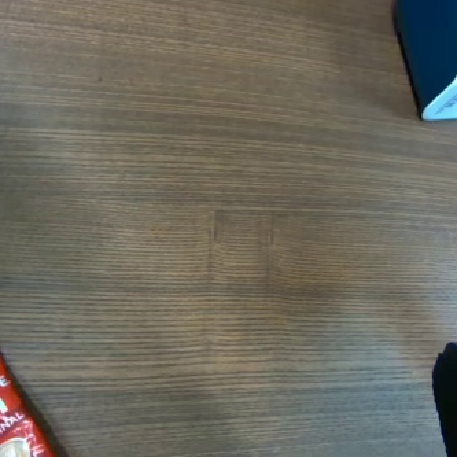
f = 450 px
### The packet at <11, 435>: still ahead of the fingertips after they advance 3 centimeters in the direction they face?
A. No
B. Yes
B. Yes

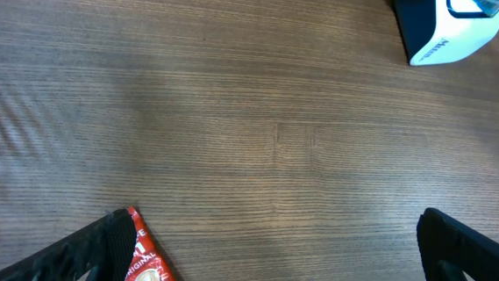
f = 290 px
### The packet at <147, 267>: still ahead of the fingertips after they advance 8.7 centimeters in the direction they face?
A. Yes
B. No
B. No

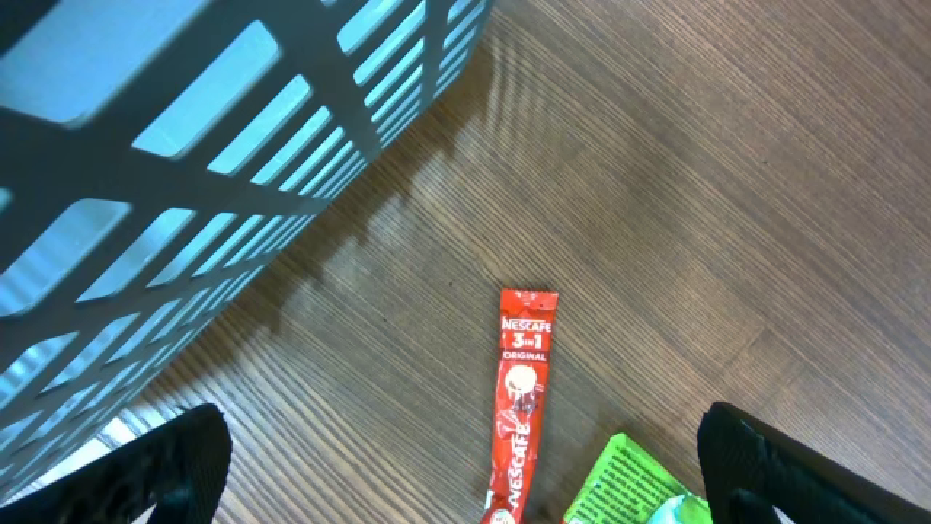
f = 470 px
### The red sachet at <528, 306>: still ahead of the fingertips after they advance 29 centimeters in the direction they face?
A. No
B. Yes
A. No

